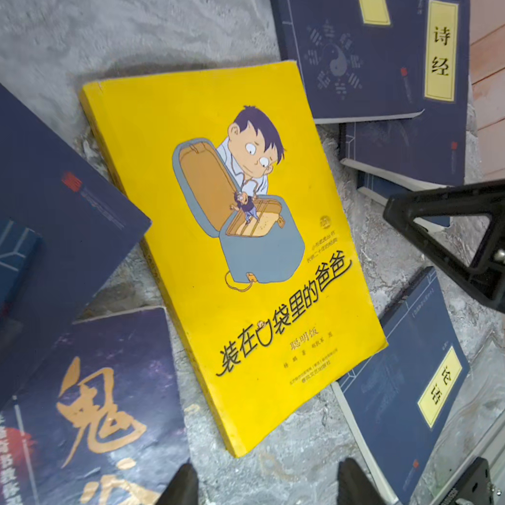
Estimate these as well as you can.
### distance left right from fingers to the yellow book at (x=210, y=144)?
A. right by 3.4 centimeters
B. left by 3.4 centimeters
B. left by 3.4 centimeters

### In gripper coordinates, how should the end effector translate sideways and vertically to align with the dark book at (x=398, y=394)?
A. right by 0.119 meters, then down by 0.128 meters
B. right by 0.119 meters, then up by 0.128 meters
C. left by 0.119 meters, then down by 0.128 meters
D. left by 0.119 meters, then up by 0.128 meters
A. right by 0.119 meters, then down by 0.128 meters

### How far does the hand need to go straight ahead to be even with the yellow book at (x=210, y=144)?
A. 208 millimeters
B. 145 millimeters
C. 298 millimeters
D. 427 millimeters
B. 145 millimeters

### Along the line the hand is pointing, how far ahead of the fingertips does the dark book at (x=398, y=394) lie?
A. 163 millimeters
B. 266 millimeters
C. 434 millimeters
A. 163 millimeters

